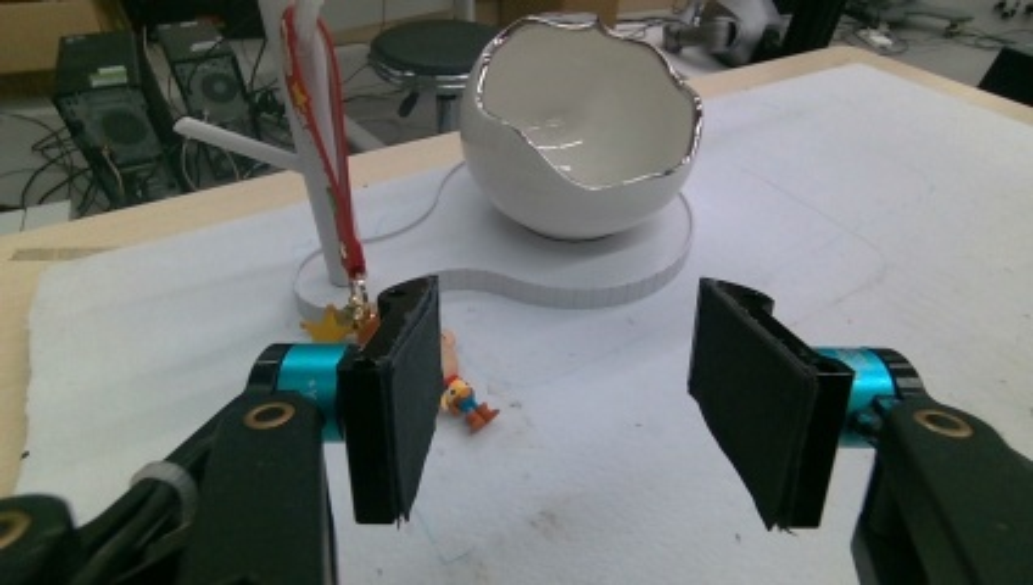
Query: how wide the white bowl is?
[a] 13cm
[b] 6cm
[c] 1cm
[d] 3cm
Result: a
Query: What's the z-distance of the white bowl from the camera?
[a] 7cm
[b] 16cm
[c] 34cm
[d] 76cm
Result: c
